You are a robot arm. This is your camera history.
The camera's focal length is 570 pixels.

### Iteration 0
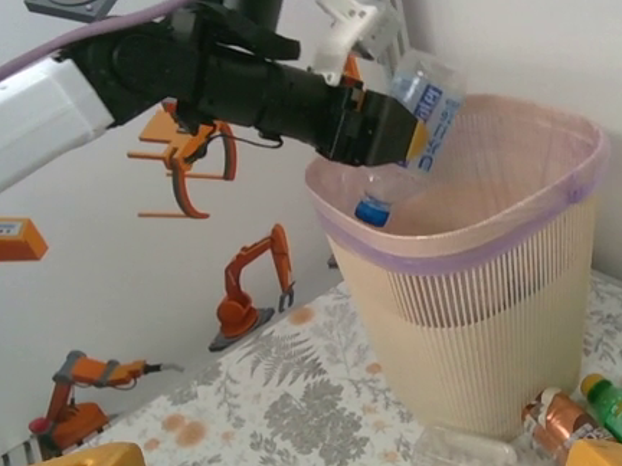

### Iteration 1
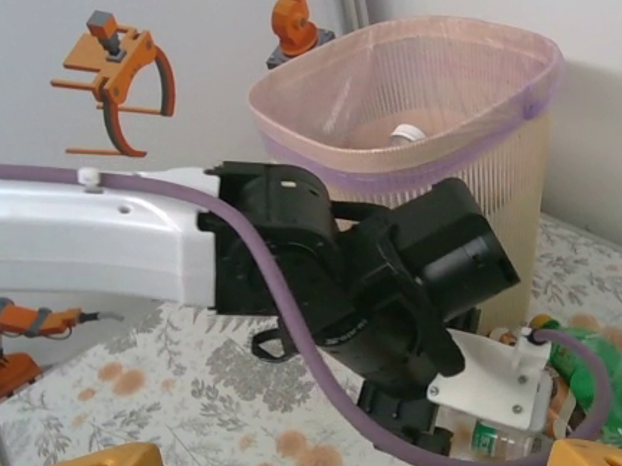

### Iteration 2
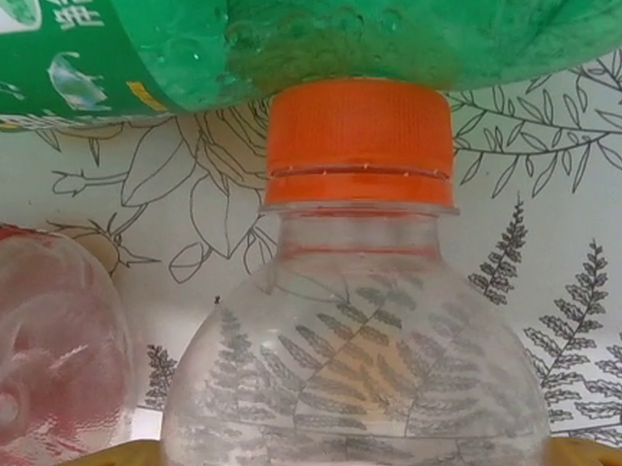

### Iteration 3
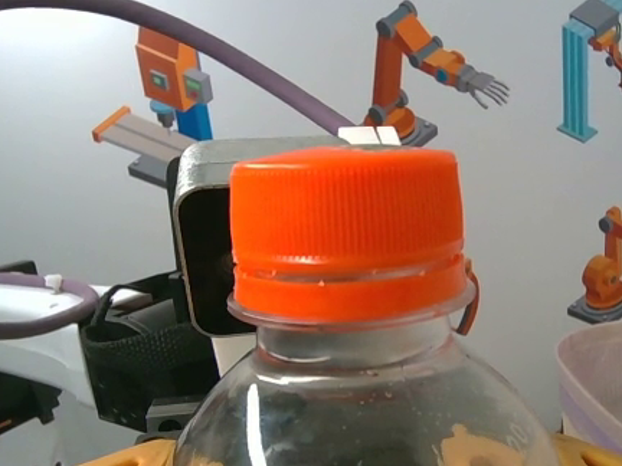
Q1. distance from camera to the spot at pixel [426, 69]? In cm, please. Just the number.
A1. 72.2

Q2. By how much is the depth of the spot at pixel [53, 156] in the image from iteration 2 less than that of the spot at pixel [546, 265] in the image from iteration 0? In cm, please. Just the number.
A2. 35.3

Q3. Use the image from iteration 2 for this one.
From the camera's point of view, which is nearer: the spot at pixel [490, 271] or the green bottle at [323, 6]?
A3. green bottle at [323, 6]

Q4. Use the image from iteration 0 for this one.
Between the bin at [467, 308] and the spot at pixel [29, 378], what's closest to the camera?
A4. bin at [467, 308]

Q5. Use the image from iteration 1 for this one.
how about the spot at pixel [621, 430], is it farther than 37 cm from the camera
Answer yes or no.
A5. Yes.

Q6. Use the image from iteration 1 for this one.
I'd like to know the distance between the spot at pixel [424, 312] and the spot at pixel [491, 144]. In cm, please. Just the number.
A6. 18.7

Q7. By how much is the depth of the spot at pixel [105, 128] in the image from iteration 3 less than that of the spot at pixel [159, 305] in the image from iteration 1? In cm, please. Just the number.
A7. 12.8

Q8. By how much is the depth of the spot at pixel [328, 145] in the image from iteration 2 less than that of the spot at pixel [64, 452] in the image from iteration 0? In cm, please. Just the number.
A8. 73.9

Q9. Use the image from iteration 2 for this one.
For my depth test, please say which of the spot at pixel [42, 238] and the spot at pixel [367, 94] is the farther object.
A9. spot at pixel [42, 238]

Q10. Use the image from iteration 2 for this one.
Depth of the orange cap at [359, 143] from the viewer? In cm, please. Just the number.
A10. 7.8

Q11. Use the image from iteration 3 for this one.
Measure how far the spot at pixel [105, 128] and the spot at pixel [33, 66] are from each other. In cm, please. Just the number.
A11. 9.8

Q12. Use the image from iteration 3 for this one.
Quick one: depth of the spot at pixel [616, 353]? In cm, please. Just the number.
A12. 53.0

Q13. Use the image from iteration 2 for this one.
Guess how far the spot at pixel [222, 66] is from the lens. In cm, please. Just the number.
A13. 7.5

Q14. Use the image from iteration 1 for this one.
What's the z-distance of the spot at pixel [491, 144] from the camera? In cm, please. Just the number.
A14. 43.3

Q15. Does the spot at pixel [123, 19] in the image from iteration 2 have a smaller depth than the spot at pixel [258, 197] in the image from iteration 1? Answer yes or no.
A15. Yes.

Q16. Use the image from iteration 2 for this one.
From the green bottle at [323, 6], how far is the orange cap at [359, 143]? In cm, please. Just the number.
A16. 1.8

